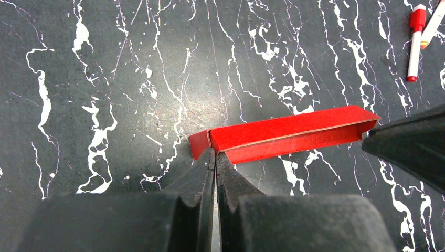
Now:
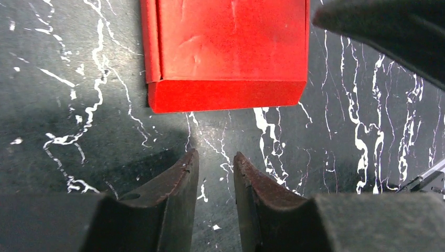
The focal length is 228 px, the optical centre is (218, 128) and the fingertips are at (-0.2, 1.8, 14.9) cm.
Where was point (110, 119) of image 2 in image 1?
[180, 167]
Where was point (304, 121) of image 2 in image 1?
[332, 179]
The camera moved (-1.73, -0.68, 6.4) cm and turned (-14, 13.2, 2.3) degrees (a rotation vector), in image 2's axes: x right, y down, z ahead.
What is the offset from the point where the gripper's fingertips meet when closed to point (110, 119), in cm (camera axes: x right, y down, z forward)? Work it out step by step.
Same point in image 1: (180, 167)
Lens distortion: small
Corrected for the turn = (180, 167) rotated by (14, -13.2, -2.3) degrees = (124, 114)
Disparity in x = 124 − 110 = 14 px
Pixels from centre = 124 − 218 = -94 px
Depth = (focal length × move right − pixels from centre × move ahead) ÷ disparity = (228 × (-1.73) − (-94) × 6.4) ÷ 14 = (-394.44 − (-601.6)) ÷ 14 = 207.16 ÷ 14 = 14.8 cm
Right of the camera = (x − centre x) × depth ÷ focal length = (110 − 218) × 14.8 ÷ 228 = -7.0 cm
Down from the camera = (y − centre y) × depth ÷ focal length = (119 − 128) × 14.8 ÷ 228 = -0.6 cm
Offset = (right, down, depth) − fingertips = (-7.0, -0.6, 14.8) − (-0.2, 1.8, 14.9) = (-6.8, -2.4, -0.1) cm
Is that point where the fingertips would close? no
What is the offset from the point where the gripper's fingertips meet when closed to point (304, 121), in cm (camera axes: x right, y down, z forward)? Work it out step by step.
Same point in image 1: (332, 179)
Lens distortion: small
Corrected for the turn = (332, 179) rotated by (14, -13.2, -2.3) degrees = (271, 117)
Disparity in x = 271 − 304 = -33 px
Pixels from centre = 271 − 218 = 53 px
Depth = (focal length × move right − pixels from centre × move ahead) ÷ disparity = (228 × (-1.73) − 53 × 6.4) ÷ (-33) = (-394.44 − 339.2) ÷ (-33) = -733.64 ÷ (-33) = 22.2 cm
Right of the camera = (x − centre x) × depth ÷ focal length = (304 − 218) × 22.2 ÷ 228 = 8.4 cm
Down from the camera = (y − centre y) × depth ÷ focal length = (121 − 128) × 22.2 ÷ 228 = -0.7 cm
Offset = (right, down, depth) − fingertips = (8.4, -0.7, 22.2) − (-0.2, 1.8, 14.9) = (8.6, -2.5, 7.3) cm
Is that point where the fingertips would close? no
